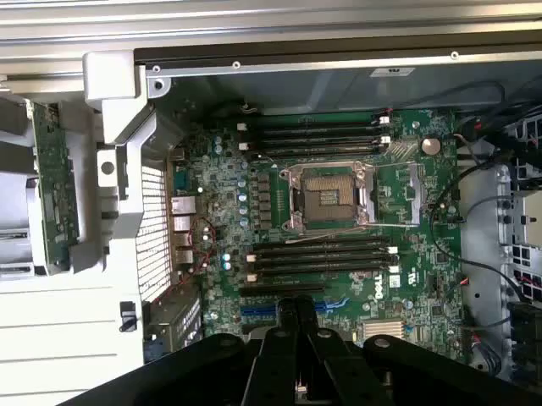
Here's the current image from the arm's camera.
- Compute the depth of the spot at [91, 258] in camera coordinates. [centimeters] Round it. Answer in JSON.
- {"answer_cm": 36}
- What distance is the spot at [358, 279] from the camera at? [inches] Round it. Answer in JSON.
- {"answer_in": 14}
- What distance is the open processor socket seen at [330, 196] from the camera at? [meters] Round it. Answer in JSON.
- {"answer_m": 0.36}
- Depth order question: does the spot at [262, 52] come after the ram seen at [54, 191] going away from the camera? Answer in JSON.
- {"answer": false}
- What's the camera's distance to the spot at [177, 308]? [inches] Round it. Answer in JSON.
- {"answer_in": 11}
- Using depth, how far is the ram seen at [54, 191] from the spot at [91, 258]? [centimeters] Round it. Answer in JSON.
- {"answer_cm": 9}
